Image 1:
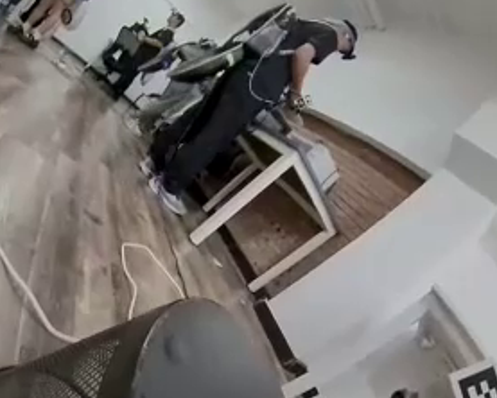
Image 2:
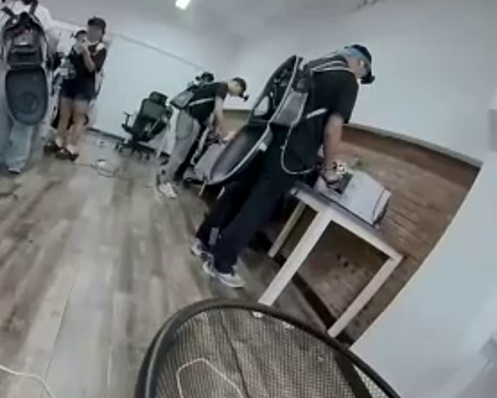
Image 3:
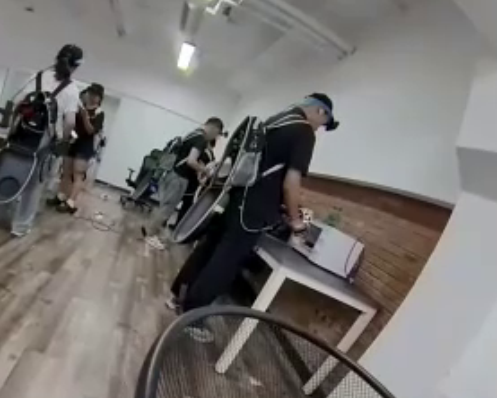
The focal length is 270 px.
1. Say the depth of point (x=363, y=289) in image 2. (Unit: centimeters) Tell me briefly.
I'd estimate 194 cm.
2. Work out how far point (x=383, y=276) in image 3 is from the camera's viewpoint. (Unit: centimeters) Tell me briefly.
It's roughly 178 cm from the lens.
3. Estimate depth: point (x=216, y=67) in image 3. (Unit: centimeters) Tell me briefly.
The depth is 561 cm.
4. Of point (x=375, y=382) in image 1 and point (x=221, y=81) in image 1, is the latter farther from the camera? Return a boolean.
true
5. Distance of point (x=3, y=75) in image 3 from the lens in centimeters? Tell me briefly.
I'd say 403 cm.
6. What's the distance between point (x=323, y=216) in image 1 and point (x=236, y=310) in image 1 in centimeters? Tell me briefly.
Just about 88 cm.
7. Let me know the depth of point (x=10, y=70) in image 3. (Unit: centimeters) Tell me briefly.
About 407 cm.
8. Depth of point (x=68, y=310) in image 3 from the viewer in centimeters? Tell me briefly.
119 cm from the camera.
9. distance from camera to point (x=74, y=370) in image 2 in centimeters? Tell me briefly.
Estimated at 59 cm.
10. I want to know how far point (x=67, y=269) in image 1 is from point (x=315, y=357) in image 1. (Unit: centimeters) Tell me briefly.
Straight line: 140 cm.
